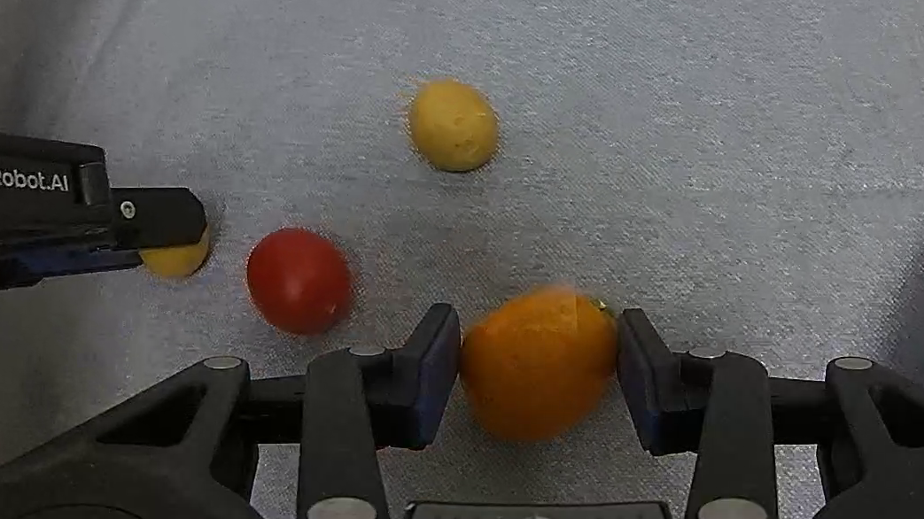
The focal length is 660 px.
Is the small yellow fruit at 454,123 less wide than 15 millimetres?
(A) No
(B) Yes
A
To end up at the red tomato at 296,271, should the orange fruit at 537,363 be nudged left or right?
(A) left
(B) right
A
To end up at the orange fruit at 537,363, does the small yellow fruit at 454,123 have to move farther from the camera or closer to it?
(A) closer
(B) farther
A
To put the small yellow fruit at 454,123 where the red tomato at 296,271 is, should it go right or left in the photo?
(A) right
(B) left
B
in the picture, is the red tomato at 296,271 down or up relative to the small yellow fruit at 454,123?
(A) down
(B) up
A
